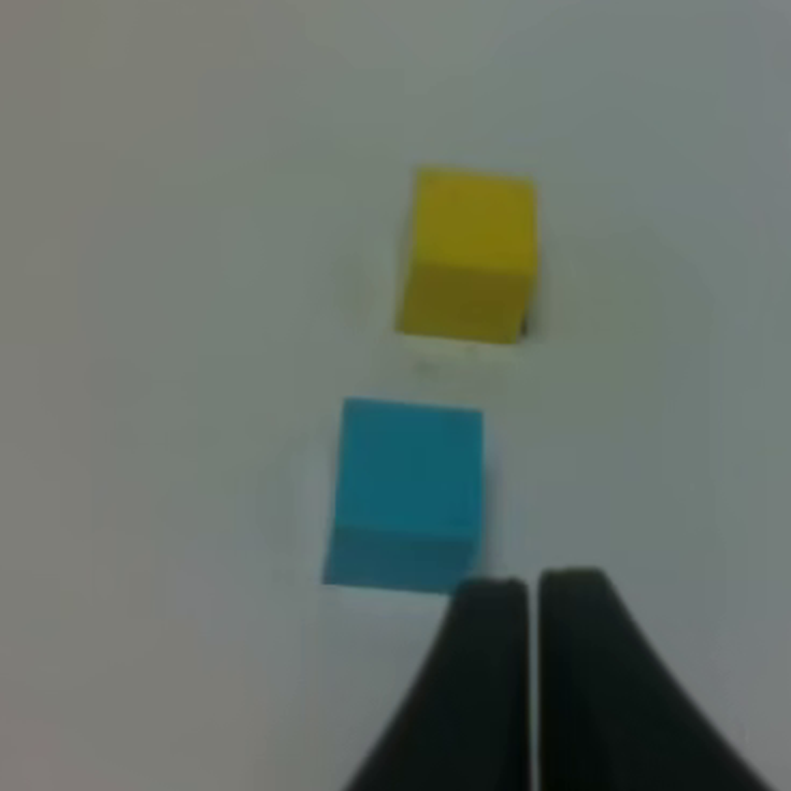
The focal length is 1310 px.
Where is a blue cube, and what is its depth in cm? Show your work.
Position in the image: (409, 501)
Endpoints: (399, 588), (417, 407)
Size in the image = √((417 - 399)² + (588 - 407)²) = 182 px
True size ≈ 5.2 cm
Distance from the camera = focal length × true size / size in the image = 1310 × 5.2 / 182 = 37.4 cm
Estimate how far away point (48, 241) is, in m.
0.430
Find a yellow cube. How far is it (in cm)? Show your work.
Position in the image: (476, 250)
Endpoints: (462, 338), (482, 176)
Size in the image = √((482 - 462)² + (338 - 176)²) = 163 px
True size ≈ 5.4 cm
Distance from the camera = focal length × true size / size in the image = 1310 × 5.4 / 163 = 43.4 cm
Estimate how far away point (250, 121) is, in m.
0.479
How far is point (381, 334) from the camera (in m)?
0.433
